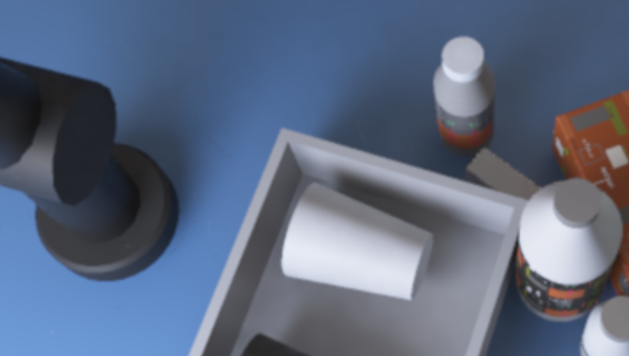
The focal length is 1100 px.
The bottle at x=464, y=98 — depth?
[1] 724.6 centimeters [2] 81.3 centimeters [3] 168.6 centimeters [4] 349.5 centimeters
2
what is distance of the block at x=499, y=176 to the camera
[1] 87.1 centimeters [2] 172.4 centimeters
1
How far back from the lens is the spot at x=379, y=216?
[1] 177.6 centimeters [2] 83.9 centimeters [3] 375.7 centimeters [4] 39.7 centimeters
2
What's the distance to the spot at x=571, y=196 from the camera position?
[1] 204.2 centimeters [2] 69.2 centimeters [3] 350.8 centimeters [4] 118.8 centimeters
2
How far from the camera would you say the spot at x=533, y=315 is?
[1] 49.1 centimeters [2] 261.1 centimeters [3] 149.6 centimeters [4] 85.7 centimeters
4
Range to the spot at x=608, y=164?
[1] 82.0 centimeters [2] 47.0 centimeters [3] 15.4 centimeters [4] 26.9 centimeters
1
